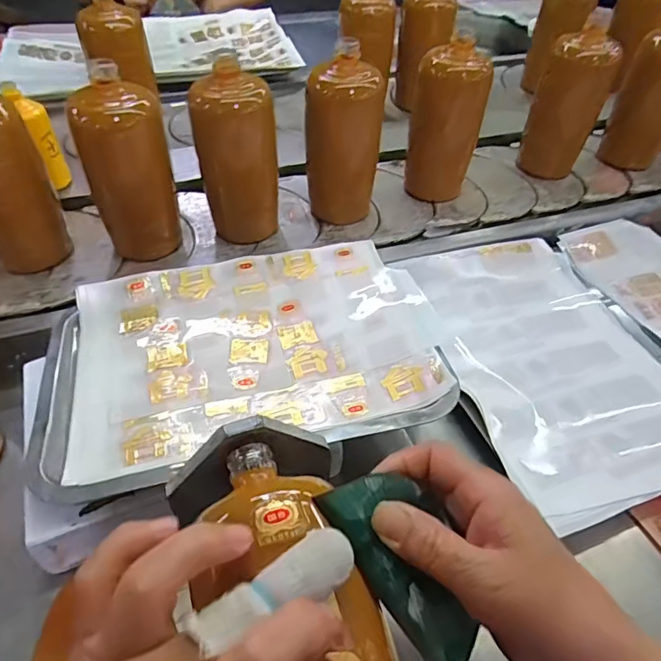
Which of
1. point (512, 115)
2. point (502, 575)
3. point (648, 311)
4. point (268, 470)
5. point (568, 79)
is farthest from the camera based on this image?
point (512, 115)

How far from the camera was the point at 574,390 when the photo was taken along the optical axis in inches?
17.77

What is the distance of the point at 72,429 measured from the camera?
35.4cm

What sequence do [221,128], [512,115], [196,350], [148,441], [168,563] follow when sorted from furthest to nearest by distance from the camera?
[512,115] > [221,128] > [196,350] > [148,441] > [168,563]

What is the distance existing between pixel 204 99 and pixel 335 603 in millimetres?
441

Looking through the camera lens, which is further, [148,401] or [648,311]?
[648,311]

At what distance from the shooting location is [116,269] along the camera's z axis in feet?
1.760

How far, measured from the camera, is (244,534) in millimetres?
202

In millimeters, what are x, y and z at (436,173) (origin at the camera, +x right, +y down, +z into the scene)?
(132, -196, 619)

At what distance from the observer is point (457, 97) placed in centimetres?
55.4

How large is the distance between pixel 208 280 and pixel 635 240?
0.499 meters

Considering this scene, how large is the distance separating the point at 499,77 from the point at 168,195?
28.61 inches

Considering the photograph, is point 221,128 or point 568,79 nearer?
point 221,128

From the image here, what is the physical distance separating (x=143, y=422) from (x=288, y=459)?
12.7 centimetres

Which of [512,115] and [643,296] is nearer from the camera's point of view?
[643,296]

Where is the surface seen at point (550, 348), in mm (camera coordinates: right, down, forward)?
(216, 18, 485)

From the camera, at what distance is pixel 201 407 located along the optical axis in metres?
0.371

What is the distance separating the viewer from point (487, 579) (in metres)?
0.211

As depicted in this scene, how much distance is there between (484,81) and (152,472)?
1.676 feet

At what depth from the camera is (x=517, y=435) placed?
15.94 inches

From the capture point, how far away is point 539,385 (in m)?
0.451

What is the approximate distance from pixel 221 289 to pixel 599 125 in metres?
0.643

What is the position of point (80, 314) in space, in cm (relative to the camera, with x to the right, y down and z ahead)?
(-21.5, -1.3, 42.7)
